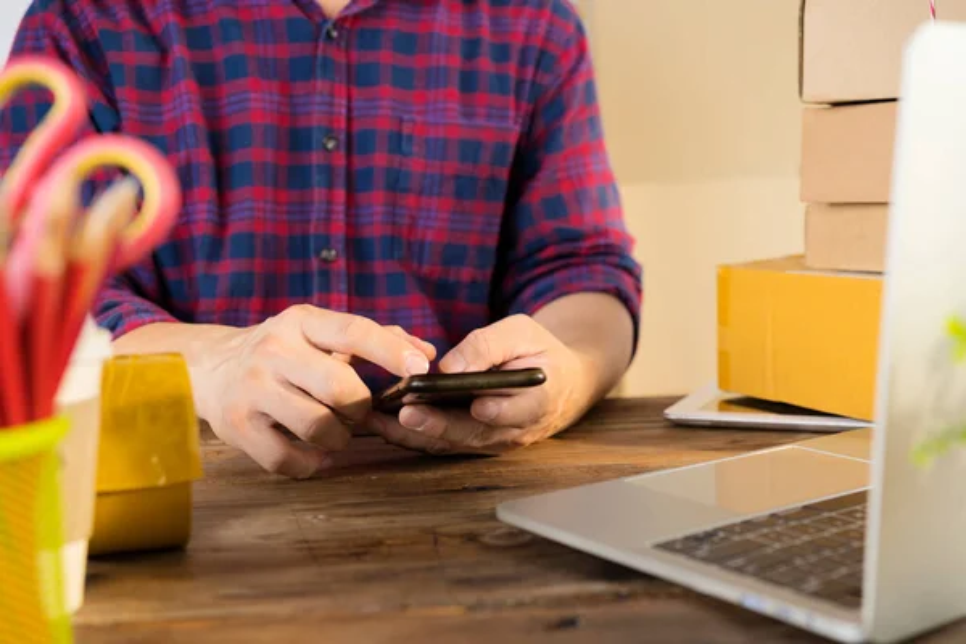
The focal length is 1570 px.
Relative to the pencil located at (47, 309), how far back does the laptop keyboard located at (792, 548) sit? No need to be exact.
0.2 metres
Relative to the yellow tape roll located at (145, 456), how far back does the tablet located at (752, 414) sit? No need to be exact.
0.4 metres
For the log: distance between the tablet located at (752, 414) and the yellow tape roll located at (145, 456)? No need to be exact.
0.6 metres
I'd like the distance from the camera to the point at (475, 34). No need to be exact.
1.6 metres
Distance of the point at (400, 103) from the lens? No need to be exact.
1.6 metres
